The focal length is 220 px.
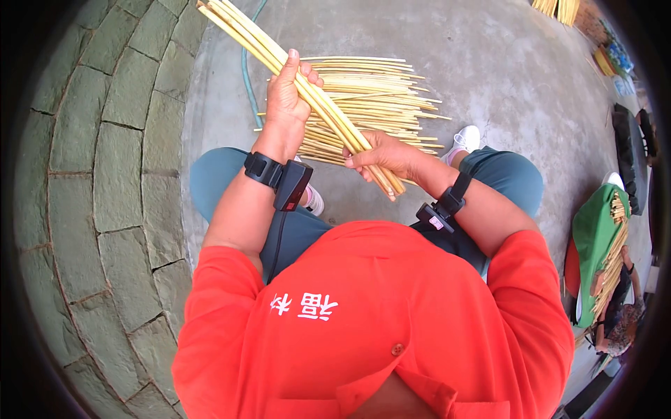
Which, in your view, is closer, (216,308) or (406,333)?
(406,333)

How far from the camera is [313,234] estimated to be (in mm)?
399

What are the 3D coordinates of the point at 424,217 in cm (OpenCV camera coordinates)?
(14.7, 1.7, 33.8)

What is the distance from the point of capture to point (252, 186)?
27.4 centimetres

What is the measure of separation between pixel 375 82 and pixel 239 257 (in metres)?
0.757

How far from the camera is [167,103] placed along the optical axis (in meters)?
0.646

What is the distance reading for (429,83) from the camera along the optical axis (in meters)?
0.699

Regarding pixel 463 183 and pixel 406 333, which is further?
pixel 463 183

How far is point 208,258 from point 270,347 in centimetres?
15.4

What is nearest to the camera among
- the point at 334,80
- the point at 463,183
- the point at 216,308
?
the point at 216,308

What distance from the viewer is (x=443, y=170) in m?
0.292

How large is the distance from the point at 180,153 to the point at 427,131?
1045 millimetres

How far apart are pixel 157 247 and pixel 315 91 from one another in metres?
0.813

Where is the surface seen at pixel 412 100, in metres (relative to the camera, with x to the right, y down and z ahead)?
(0.283, -0.397, 0.698)

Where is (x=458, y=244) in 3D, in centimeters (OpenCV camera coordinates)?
(21.5, 6.7, 33.3)

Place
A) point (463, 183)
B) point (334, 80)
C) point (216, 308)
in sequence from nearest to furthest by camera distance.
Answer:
point (216, 308) → point (463, 183) → point (334, 80)

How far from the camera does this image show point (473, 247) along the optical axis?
31.3cm

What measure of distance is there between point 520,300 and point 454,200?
17.6cm

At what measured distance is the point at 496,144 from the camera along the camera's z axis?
2.247ft

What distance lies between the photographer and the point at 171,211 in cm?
72.0

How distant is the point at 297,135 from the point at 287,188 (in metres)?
0.080

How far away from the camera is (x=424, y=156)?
0.298m
